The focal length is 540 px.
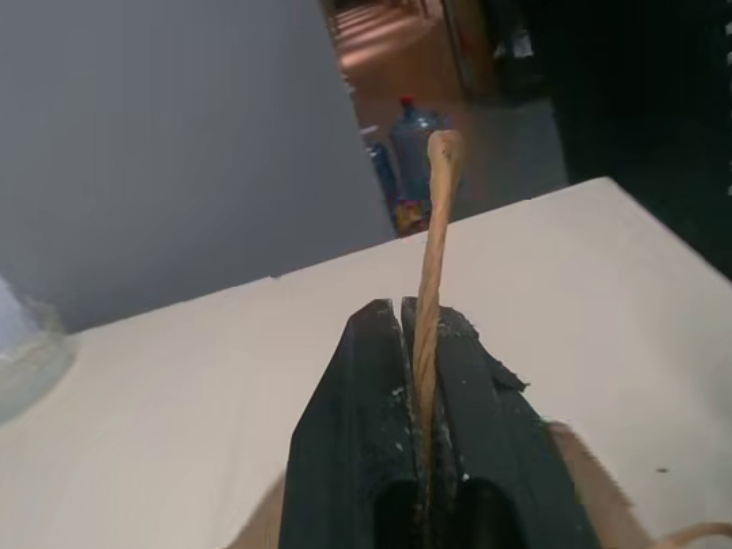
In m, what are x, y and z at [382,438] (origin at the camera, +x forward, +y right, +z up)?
(0.062, 0.002, -0.019)

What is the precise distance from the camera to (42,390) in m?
0.594

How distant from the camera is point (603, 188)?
581 millimetres

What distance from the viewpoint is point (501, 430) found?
0.063 metres

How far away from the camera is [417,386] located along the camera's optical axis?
71 mm

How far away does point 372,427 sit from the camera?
0.207 ft

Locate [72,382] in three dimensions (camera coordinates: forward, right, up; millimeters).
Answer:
(599, -331, -122)

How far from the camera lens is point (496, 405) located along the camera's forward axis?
0.217 ft

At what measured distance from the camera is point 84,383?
1.925ft

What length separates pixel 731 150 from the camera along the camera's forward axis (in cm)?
78.9

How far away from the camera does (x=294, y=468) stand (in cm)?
6.4
